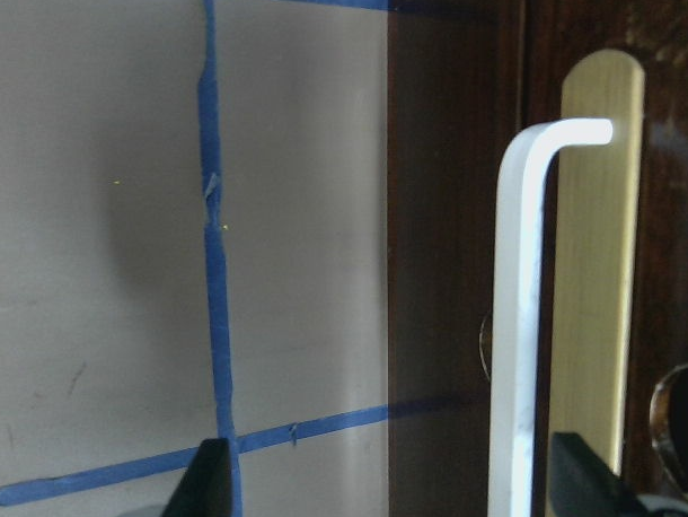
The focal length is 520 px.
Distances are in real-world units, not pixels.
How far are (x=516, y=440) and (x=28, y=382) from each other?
22.4 centimetres

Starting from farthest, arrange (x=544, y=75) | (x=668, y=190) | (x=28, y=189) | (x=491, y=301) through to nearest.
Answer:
(x=28, y=189) > (x=491, y=301) > (x=544, y=75) > (x=668, y=190)

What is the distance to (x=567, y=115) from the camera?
17.3 cm

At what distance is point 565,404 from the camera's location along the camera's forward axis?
0.170m

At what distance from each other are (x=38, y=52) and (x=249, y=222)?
0.124 m

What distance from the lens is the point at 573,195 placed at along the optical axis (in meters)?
0.164

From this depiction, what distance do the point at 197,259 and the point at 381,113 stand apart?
133 mm

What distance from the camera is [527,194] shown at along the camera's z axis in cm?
15.2

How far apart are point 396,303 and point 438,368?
5.4 centimetres

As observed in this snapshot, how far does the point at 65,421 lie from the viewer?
0.261 metres

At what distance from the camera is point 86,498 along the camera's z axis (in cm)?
26.8

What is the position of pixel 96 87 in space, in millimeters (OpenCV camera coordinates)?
(-117, -81, 247)

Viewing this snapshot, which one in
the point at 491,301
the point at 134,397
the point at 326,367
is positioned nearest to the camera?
the point at 491,301

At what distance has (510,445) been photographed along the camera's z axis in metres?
0.165

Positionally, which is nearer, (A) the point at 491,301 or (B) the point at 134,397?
(A) the point at 491,301

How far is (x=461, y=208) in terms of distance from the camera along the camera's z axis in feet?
0.769

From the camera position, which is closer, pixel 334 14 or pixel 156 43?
pixel 156 43

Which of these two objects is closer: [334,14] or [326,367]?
[334,14]

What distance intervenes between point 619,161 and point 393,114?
0.163 m

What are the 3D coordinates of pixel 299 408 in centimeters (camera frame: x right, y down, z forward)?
(-2.6, 8.8, 30.6)

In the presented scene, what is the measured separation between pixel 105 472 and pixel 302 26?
25.6cm

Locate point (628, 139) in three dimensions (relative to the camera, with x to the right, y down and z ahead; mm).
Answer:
(82, -34, 149)

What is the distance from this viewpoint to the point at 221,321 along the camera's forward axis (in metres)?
0.283
